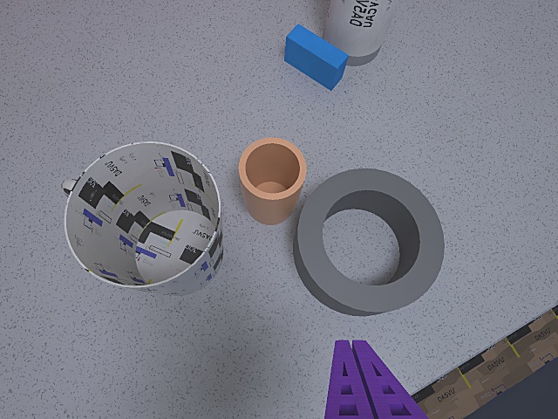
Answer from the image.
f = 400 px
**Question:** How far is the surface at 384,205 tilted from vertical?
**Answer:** 0 deg.

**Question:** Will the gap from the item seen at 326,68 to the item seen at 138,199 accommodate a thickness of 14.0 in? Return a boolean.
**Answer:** False

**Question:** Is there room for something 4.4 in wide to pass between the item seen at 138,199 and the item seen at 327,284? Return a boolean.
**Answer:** False

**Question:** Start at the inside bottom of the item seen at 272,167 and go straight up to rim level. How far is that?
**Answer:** 2.8 in.

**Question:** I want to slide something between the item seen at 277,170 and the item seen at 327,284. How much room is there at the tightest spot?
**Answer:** 0.3 in.

